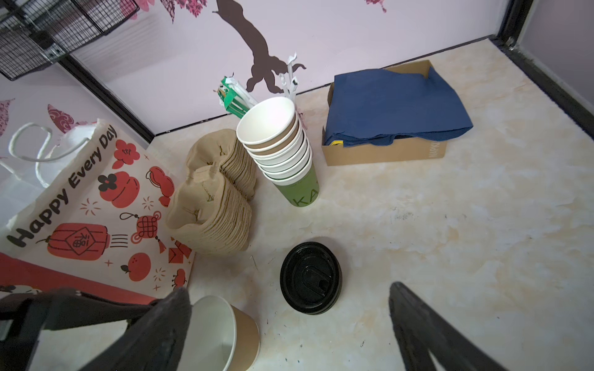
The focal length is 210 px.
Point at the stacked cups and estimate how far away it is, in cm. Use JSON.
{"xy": [276, 144], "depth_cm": 26.9}
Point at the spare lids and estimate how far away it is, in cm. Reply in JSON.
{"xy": [310, 278], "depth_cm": 31.3}
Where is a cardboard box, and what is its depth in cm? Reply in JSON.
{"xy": [385, 153], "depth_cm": 37.8}
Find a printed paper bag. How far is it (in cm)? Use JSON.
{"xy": [96, 208], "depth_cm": 29.8}
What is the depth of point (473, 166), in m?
0.34
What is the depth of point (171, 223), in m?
0.33
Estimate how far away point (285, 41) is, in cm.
59.6
